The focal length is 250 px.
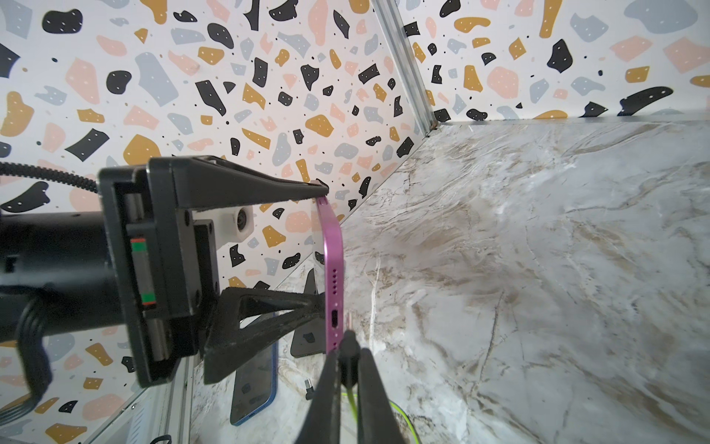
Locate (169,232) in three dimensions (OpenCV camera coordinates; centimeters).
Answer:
(-7.9, 0.5, 10.9)

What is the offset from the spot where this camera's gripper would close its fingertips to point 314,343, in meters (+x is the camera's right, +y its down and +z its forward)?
(-0.049, 0.107, 0.248)

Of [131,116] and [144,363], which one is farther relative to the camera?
[131,116]

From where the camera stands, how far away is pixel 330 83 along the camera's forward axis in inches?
20.98

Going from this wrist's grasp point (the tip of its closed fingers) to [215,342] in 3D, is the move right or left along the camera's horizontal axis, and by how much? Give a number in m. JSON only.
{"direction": "left", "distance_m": 0.074}

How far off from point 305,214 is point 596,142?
50.7 centimetres

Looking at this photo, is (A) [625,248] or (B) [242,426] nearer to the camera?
(A) [625,248]

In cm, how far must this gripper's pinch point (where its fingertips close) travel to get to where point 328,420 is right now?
3.3

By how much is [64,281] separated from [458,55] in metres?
0.61

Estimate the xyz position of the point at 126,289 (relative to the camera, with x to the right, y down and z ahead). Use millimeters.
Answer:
(-98, 28, 109)

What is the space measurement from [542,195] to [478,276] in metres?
0.14

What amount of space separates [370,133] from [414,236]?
312 mm

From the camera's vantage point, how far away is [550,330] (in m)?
0.22

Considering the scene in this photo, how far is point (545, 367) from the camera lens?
20.8 centimetres

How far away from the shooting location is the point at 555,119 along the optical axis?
1.382 ft

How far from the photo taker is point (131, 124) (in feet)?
1.34

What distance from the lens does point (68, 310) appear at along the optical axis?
10.9cm

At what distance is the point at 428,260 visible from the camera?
0.34 metres

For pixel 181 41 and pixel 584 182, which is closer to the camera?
pixel 584 182

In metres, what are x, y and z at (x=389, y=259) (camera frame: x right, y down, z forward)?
(0.061, 0.057, 0.384)

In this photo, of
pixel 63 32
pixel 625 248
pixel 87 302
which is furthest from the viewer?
pixel 63 32

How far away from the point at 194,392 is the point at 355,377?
47.0cm

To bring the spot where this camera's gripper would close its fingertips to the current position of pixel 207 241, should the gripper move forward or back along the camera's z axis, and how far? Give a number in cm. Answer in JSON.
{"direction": "forward", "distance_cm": 6.2}

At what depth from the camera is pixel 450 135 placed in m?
0.54

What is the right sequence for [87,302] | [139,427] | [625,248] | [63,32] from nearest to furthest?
[87,302] < [625,248] < [63,32] < [139,427]

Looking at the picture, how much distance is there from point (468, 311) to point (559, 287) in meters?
0.09

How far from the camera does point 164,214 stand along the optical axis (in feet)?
0.35
